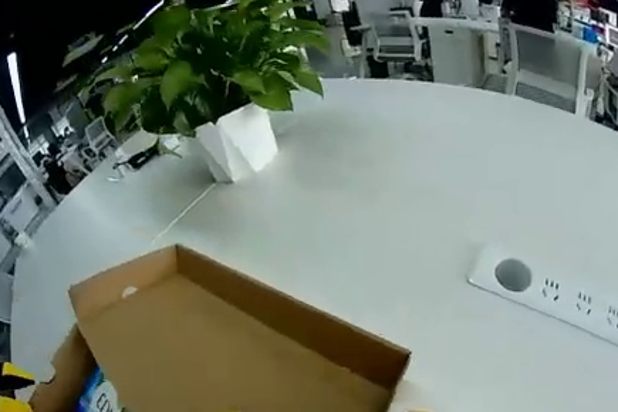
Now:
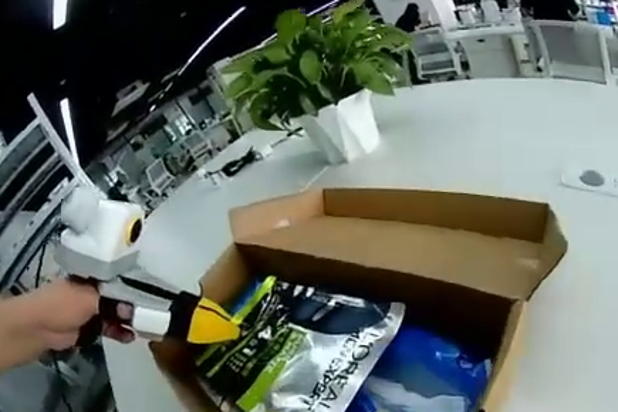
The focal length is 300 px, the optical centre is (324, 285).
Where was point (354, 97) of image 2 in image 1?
[241, 111]
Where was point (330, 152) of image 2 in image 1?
[214, 171]
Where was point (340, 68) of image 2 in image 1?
[222, 81]
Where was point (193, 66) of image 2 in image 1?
[151, 20]
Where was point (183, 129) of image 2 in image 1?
hidden
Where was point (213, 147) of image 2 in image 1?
hidden
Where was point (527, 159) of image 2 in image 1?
[437, 225]
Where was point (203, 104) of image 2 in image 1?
hidden
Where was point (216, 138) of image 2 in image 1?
hidden
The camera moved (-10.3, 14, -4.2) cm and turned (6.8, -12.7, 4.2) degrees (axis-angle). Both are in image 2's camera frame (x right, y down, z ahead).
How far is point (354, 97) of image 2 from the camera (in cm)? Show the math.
In image 1: (241, 111)
Lens distortion: too large to triangulate
Depth ≈ 47.1 cm
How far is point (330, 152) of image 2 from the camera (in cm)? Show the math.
In image 1: (214, 171)
Lens distortion: too large to triangulate
Depth ≈ 57.3 cm
